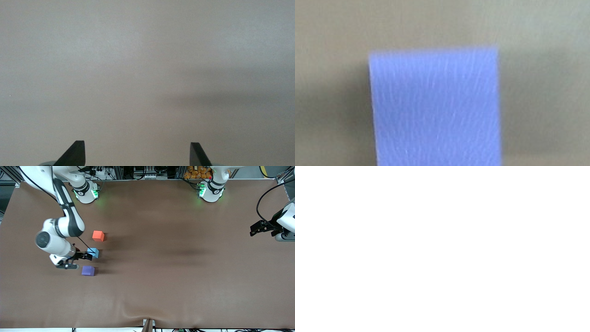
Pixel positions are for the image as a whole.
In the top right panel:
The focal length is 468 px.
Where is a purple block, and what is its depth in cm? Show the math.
Position in the image: (436, 113)
Edge pixels: (372, 117), (500, 111)
Size in pixels = sqrt((500 - 372)^2 + (117 - 111)^2) = 128 px
Actual size: about 6.1 cm
Distance = focal length * actual size / size in pixels = 468 * 6.1 / 128 = 22.3 cm
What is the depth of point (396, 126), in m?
0.222
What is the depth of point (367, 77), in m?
0.279
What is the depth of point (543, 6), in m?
0.264
